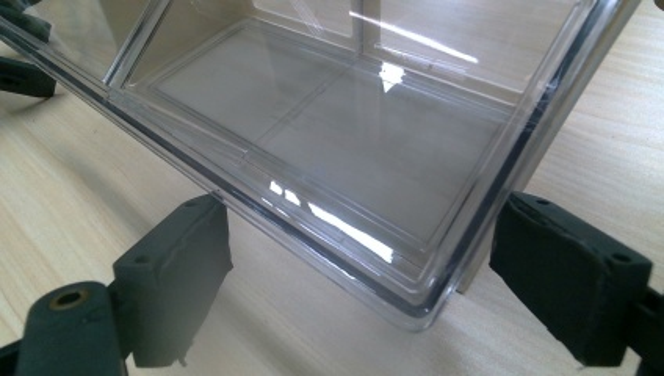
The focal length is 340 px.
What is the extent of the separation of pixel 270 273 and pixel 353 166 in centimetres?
7.4

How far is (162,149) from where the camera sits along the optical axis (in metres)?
0.10

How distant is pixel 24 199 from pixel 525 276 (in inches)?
10.52

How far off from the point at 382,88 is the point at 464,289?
0.14 m

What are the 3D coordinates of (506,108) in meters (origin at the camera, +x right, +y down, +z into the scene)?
(0.109, -0.049, 0.210)

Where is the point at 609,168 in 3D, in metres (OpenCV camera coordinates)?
(0.148, -0.010, 0.179)

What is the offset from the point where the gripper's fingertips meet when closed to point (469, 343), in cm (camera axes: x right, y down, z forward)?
(4.6, 5.6, 2.3)

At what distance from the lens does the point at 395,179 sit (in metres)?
0.19

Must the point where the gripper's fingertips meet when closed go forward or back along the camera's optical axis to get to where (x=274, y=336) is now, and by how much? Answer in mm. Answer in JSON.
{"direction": "forward", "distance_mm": 32}

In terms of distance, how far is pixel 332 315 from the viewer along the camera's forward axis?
147 mm

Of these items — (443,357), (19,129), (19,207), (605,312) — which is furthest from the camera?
(19,129)

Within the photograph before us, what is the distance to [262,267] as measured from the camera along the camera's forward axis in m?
0.16

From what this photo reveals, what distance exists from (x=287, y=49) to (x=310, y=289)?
0.20 meters

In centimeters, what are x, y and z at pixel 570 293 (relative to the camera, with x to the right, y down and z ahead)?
(5.0, 2.2, 7.0)

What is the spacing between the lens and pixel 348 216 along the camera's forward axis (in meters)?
0.17

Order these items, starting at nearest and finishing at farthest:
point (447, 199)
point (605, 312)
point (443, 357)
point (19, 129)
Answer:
point (605, 312) → point (443, 357) → point (447, 199) → point (19, 129)

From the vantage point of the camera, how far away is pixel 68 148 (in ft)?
0.76

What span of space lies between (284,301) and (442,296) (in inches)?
3.95

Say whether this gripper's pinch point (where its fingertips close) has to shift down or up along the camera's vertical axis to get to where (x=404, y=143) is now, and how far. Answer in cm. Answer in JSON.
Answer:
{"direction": "up", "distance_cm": 3.3}

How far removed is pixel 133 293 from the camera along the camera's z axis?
0.06 meters

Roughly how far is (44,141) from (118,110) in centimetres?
17.8

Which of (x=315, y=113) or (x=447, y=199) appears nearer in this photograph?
(x=447, y=199)

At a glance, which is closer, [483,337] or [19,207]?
[483,337]

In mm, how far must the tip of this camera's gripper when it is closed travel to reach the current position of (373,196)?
70

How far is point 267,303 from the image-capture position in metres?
0.15

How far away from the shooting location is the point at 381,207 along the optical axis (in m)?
0.18

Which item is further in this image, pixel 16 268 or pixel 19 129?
pixel 19 129
